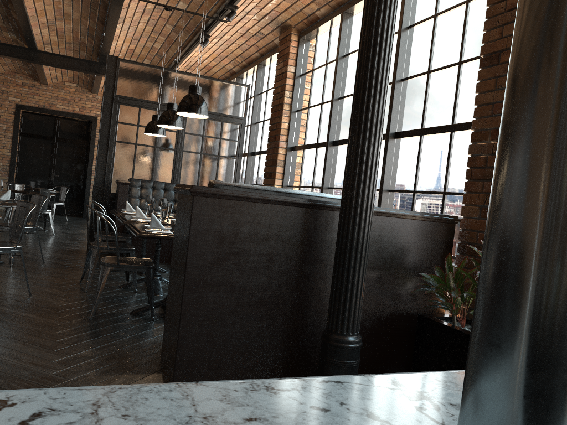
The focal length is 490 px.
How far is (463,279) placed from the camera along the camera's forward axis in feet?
10.3

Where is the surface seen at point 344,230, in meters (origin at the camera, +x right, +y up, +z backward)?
(0.36, -0.11, -2.89)

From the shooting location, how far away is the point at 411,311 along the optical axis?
3.45 meters

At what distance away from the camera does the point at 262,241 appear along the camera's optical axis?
2.98 m

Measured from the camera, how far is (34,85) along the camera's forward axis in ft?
42.8

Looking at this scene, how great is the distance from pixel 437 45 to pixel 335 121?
69.0 inches

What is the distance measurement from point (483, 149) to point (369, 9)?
51.1 inches

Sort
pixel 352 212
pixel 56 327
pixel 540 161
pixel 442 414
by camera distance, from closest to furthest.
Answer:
pixel 540 161
pixel 442 414
pixel 352 212
pixel 56 327

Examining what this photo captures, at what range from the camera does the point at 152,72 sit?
7974 mm

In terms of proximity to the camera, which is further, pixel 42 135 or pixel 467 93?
pixel 42 135

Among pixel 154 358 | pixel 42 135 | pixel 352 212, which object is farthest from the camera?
pixel 42 135

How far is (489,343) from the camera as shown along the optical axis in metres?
0.27

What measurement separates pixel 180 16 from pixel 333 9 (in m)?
2.48

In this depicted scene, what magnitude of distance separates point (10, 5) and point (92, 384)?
22.1 ft

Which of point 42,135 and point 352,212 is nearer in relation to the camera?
point 352,212

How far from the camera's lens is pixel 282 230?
302 cm

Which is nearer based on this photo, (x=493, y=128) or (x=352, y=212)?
(x=352, y=212)

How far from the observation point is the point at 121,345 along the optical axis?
3.40m

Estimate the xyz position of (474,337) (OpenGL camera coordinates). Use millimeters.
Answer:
(110, -72, -283)

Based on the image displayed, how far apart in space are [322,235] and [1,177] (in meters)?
12.4

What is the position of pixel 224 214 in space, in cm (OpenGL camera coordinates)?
(-34, -1, -287)

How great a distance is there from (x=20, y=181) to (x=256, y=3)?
32.6 feet

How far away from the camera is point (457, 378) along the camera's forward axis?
706mm
